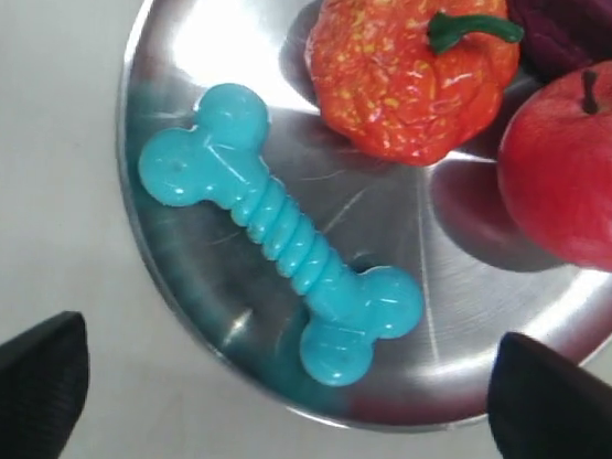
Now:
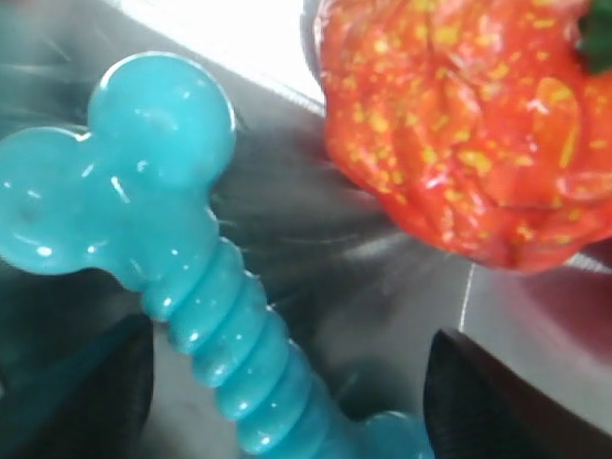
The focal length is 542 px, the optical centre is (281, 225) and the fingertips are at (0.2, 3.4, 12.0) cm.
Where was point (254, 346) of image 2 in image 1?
[294, 230]
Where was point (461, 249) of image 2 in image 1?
[395, 152]
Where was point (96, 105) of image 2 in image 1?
[197, 112]
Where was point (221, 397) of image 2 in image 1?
[280, 262]
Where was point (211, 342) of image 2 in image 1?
[271, 230]
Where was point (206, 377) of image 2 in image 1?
[271, 251]
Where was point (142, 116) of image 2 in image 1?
[223, 114]
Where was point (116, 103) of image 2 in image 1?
[209, 109]
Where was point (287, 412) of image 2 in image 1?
[317, 264]
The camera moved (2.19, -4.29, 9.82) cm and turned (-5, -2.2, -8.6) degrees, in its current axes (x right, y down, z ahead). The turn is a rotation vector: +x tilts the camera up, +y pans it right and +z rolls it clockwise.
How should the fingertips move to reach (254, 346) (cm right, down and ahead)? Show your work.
Match in image 1: (294, 230)
Lens distortion: small
With the camera's turn undone = (294, 230) rotated by (5, 2.2, 8.6) degrees = (318, 186)
Parallax in y = 186 − 346 = -160 px
Pixels from centre = 186 − 225 = -39 px
Depth = (focal length × move down − pixels from centre × move ahead) ÷ parallax = (542 × (-4.29) − (-39) × 9.82) ÷ (-160) = (-2325.18 − (-382.98)) ÷ (-160) = -1942.2 ÷ (-160) = 12.1 cm
Right of the camera = (x − centre x) × depth ÷ focal length = (254 − 281) × 12.1 ÷ 542 = -0.6 cm
Down from the camera = (y − centre y) × depth ÷ focal length = (346 − 225) × 12.1 ÷ 542 = 2.7 cm
Offset = (right, down, depth) − fingertips = (-0.6, 2.7, 12.1) − (0.2, 3.4, 12.0) = (-0.8, -0.7, 0.1) cm
Is that point where the fingertips would close? yes
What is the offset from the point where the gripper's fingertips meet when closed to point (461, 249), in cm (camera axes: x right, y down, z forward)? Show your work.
Match in image 1: (395, 152)
Lens distortion: small
With the camera's turn undone = (395, 152) rotated by (5, 2.2, 8.6) degrees = (432, 122)
Parallax in y = 122 − 249 = -127 px
Pixels from centre = 122 − 225 = -103 px
Depth = (focal length × move down − pixels from centre × move ahead) ÷ parallax = (542 × (-4.29) − (-103) × 9.82) ÷ (-127) = (-2325.18 − (-1011.46)) ÷ (-127) = -1313.72 ÷ (-127) = 10.3 cm
Right of the camera = (x − centre x) × depth ÷ focal length = (461 − 281) × 10.3 ÷ 542 = 3.4 cm
Down from the camera = (y − centre y) × depth ÷ focal length = (249 − 225) × 10.3 ÷ 542 = 0.5 cm
Offset = (right, down, depth) − fingertips = (3.4, 0.5, 10.3) − (0.2, 3.4, 12.0) = (3.2, -2.9, -1.7) cm
Is that point where the fingertips would close? no
